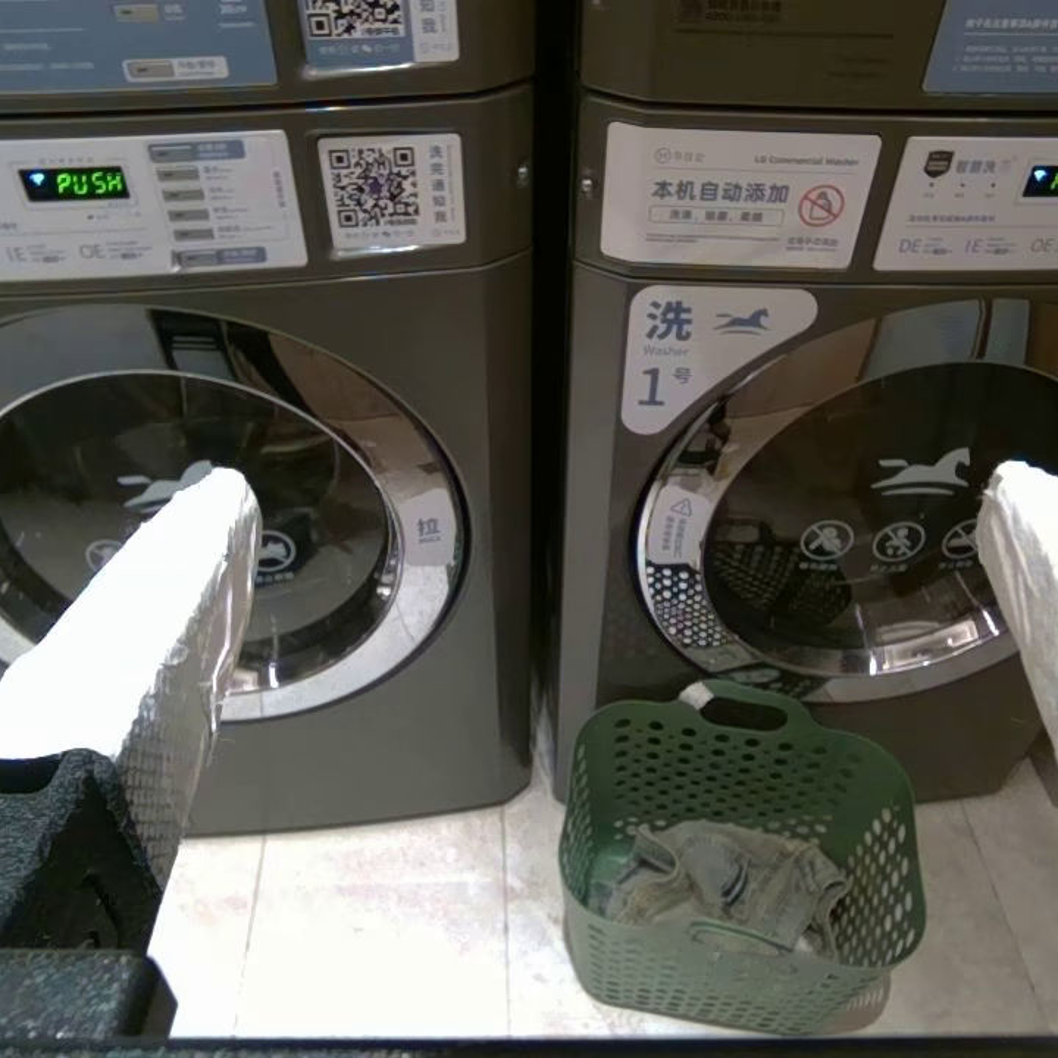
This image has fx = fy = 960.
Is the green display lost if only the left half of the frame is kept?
No.

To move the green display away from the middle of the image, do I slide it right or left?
Left.

